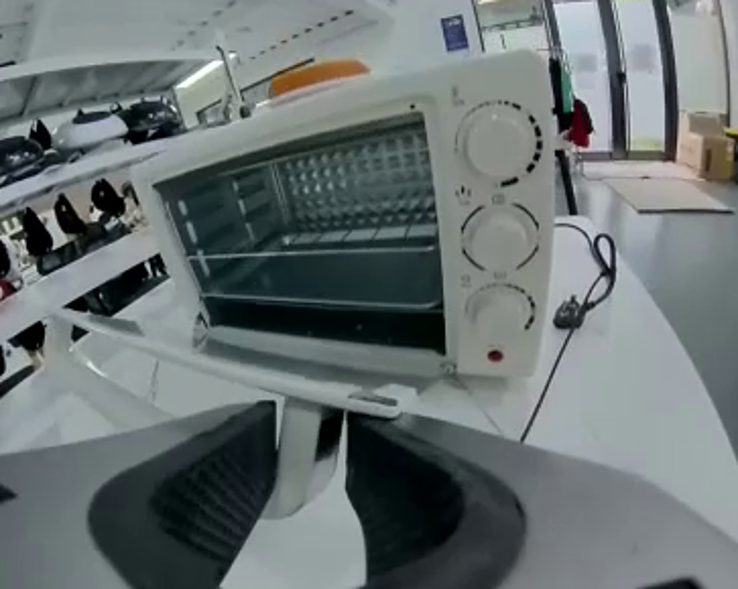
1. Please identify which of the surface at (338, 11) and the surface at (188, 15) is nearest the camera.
The surface at (188, 15).
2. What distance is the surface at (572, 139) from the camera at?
~3.3m.
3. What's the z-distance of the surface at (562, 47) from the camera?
~2.9m.
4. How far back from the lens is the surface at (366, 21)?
~3.2m.
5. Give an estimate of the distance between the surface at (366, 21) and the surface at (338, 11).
~0.4m.
